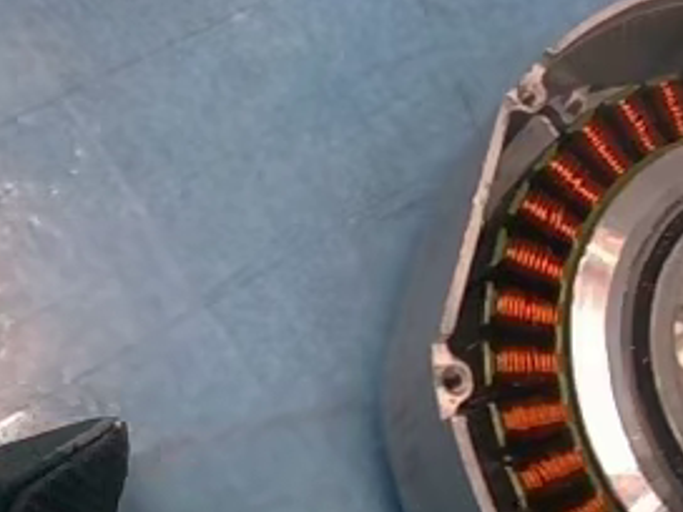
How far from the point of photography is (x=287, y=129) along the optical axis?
0.137 meters

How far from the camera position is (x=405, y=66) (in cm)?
14.6

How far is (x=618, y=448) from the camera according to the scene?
10.7 cm

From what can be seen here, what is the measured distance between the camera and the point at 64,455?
84 mm

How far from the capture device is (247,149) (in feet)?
0.439

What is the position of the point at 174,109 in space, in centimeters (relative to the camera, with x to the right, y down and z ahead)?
(-2.2, -1.9, 13.3)

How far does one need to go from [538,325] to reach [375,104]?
0.045 metres

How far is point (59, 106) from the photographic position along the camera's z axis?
0.421 feet

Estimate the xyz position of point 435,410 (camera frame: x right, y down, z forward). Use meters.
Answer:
(0.010, 0.016, 0.101)

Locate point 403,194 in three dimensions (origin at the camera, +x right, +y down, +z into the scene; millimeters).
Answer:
(8, -8, 138)

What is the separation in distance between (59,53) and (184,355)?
0.043 m

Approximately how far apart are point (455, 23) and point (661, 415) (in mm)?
70

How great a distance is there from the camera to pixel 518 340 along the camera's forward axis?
0.111 metres

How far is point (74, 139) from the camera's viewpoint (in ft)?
0.418

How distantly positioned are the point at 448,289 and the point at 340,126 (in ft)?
0.144

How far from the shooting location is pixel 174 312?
123 mm

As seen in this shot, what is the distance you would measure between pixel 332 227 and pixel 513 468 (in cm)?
4.3

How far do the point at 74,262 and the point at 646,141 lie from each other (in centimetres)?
7.1
